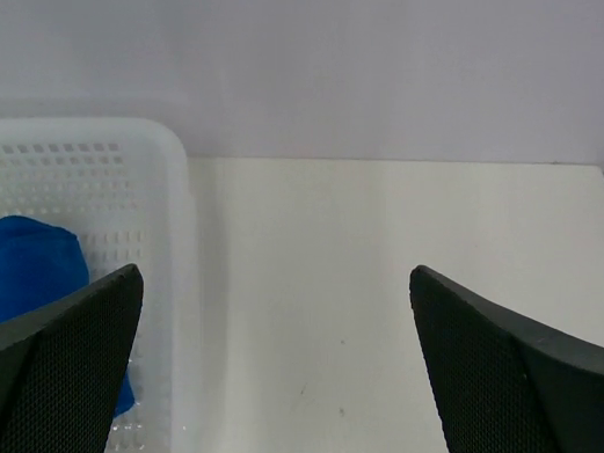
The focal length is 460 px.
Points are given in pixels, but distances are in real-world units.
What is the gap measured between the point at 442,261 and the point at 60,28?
0.35 metres

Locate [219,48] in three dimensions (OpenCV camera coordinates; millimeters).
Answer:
(-53, -116, 291)

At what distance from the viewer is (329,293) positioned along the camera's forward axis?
40.6 centimetres

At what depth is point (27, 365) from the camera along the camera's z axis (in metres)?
0.08

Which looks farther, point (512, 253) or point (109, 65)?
point (512, 253)

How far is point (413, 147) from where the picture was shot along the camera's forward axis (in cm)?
43.5

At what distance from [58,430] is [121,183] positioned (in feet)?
0.94

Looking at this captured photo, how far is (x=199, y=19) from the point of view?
0.27 metres

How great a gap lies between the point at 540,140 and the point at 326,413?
0.31m

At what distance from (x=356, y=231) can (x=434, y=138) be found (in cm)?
10.9

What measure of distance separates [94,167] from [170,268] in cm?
11.3

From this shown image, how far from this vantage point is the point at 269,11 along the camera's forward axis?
26.4cm

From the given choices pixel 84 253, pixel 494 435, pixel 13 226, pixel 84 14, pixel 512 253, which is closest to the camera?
pixel 494 435

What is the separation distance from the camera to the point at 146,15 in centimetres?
26.1

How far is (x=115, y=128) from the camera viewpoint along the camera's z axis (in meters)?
0.31

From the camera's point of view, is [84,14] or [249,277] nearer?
[84,14]

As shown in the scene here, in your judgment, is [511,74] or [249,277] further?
[249,277]

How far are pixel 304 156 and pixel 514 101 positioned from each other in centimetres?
18.3

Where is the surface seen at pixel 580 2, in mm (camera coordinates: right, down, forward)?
(162, -131, 273)

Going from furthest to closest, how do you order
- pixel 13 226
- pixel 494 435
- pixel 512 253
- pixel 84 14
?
pixel 512 253, pixel 13 226, pixel 84 14, pixel 494 435

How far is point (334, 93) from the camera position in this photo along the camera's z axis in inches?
13.61

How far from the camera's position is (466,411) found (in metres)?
0.11

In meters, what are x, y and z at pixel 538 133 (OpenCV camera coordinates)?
(0.212, -0.084, 0.421)
